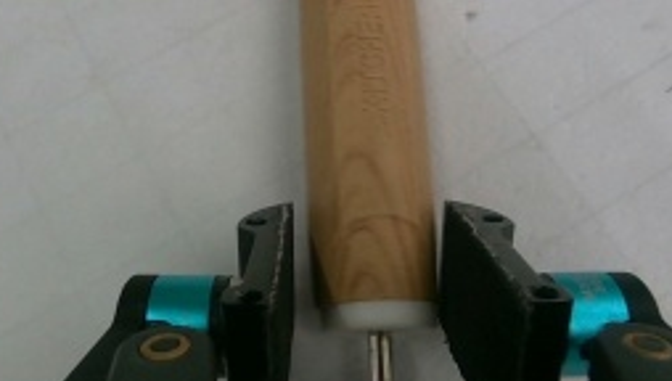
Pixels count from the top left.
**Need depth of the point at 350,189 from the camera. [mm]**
About 109 mm

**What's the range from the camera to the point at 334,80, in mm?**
About 117 mm

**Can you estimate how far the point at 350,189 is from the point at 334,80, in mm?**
About 24 mm

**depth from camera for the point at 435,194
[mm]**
About 116 mm

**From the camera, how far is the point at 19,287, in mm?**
About 111 mm

